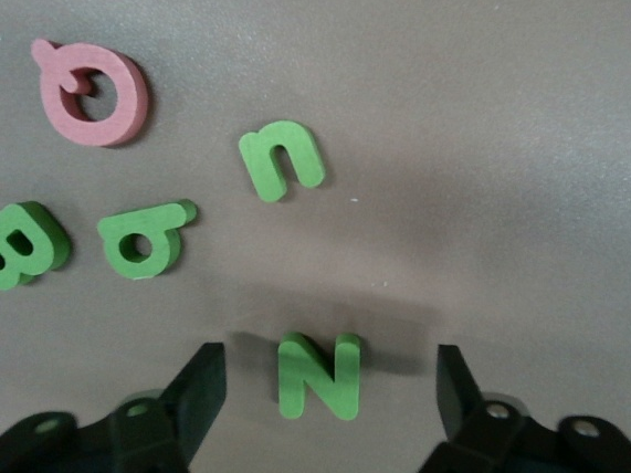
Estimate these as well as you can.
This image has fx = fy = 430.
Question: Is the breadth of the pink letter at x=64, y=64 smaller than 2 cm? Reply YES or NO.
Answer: NO

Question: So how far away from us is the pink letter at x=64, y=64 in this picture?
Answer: 13.7 cm

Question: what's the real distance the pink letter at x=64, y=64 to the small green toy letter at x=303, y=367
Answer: 13.0 cm

